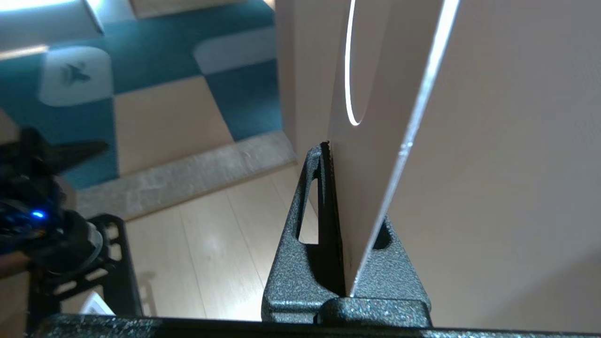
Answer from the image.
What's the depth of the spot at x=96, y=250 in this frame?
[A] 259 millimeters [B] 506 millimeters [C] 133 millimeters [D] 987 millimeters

B

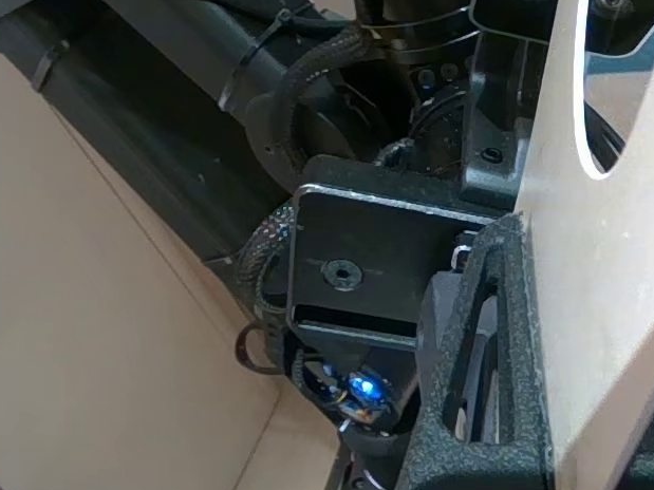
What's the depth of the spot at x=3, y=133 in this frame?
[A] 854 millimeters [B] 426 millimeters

A

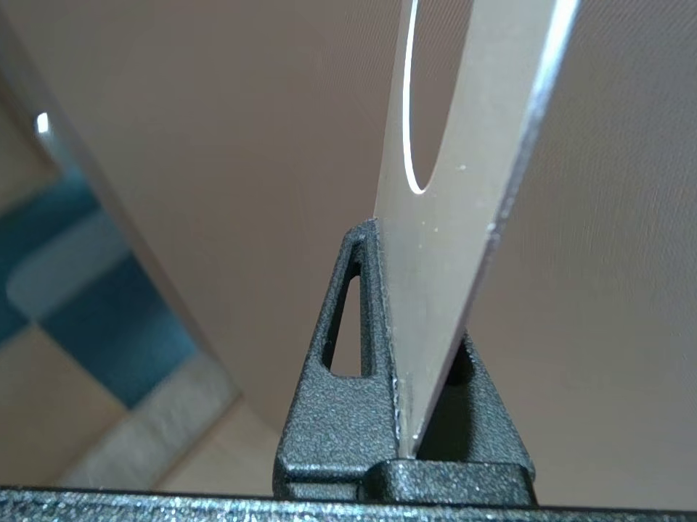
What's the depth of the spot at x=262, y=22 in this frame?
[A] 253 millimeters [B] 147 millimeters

A

